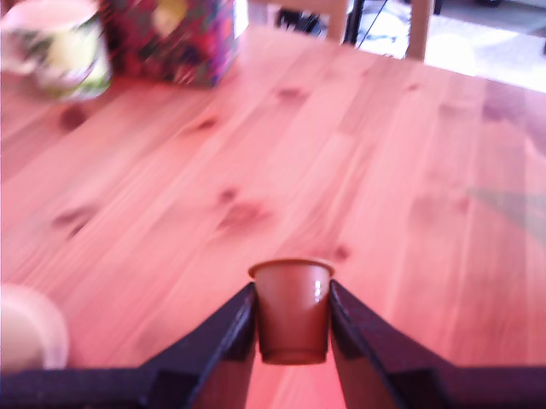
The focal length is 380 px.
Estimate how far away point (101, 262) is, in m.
0.280
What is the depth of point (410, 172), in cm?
36.5
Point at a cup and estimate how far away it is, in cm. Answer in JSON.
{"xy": [293, 285], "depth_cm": 11.3}
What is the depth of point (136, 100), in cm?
42.0
